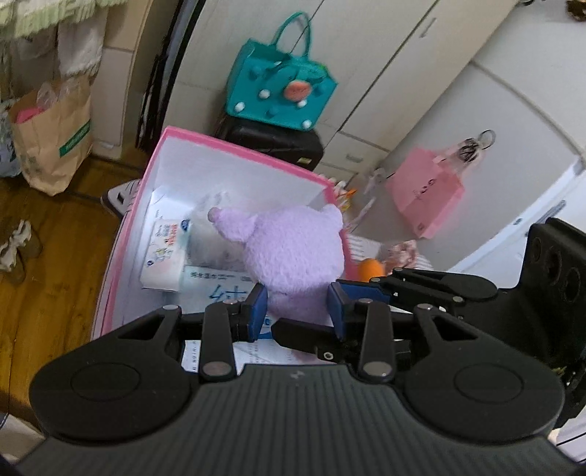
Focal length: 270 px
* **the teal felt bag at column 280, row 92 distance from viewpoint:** 71.5 cm
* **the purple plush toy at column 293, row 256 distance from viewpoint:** 15.8 cm
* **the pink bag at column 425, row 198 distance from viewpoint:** 98.3 cm
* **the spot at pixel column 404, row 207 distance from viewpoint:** 106.4 cm
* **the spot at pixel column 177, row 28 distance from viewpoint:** 74.6 cm
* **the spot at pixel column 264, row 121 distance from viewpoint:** 79.5 cm
